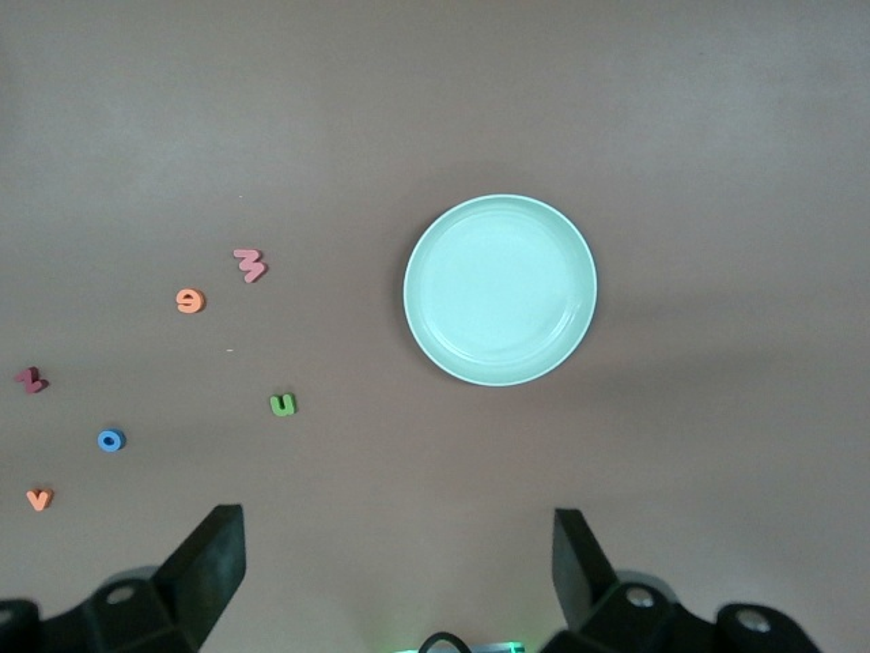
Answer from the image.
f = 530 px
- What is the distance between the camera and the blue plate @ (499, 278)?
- About 55.5cm from the camera.
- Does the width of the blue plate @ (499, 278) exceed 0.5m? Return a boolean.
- False
